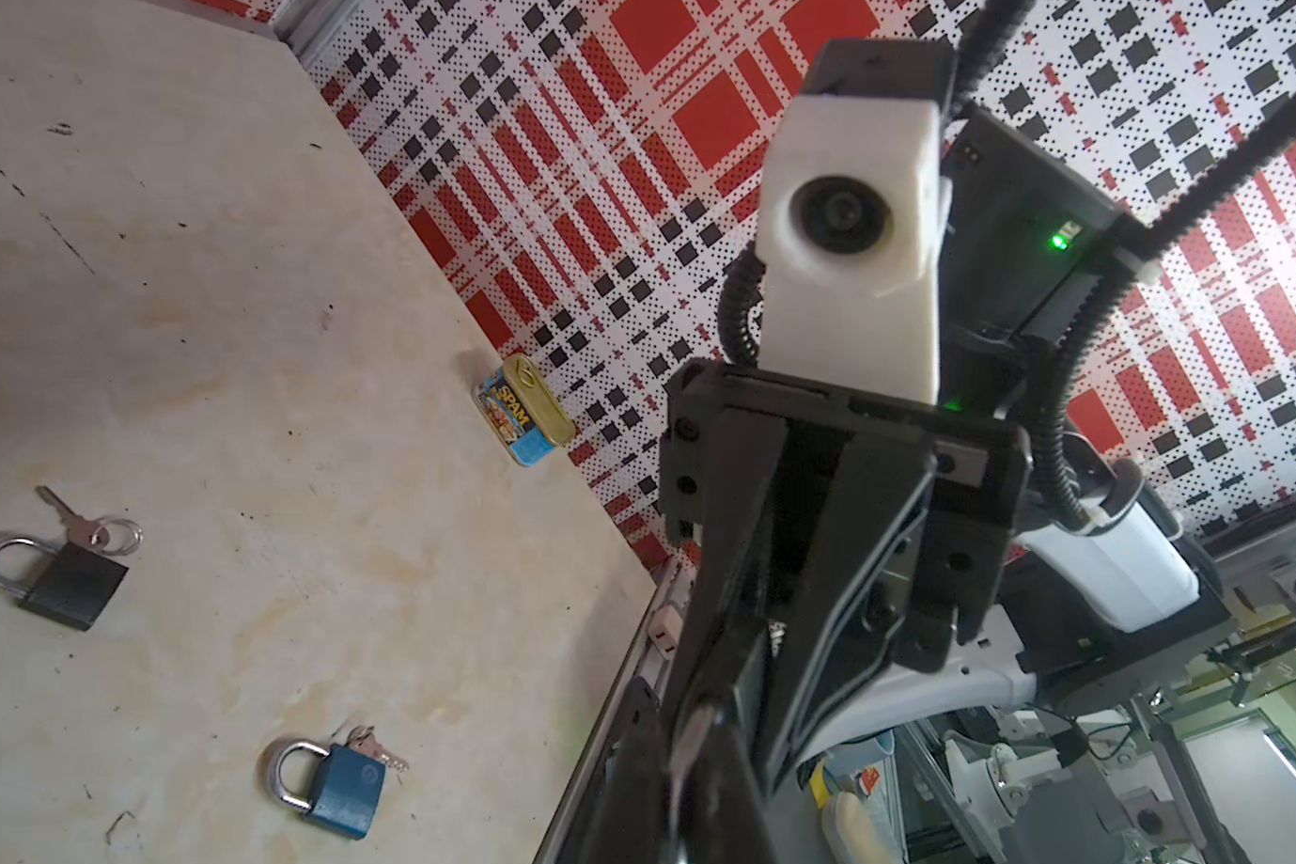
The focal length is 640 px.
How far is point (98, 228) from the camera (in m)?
0.410
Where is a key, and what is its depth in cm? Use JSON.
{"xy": [359, 743], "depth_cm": 38.1}
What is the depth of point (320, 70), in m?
0.747
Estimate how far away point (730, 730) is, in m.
0.092
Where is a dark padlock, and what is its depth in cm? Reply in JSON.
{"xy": [77, 582], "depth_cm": 30.2}
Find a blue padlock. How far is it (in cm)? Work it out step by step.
Pixel: (340, 801)
Endpoints: (284, 741), (379, 797)
Apparent size = √((379 - 284)² + (797 - 741)²) = 110 px
Real size ≈ 6.0 cm
Depth = focal length · real size / apparent size = 640 · 6.0 / 110 = 34.9 cm
